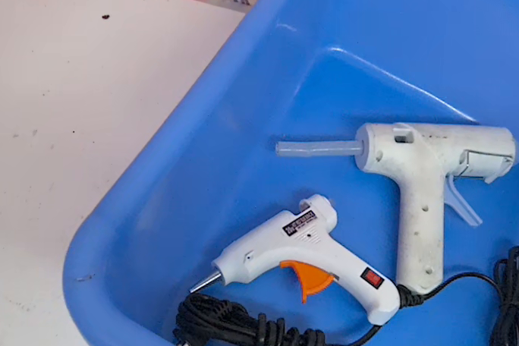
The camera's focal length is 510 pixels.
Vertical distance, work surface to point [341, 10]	4.6 centimeters.
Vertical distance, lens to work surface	35.3 centimeters.
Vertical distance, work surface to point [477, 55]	6.6 centimeters.
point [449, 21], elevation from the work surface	8.0 centimeters.
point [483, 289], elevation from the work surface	0.0 centimeters.
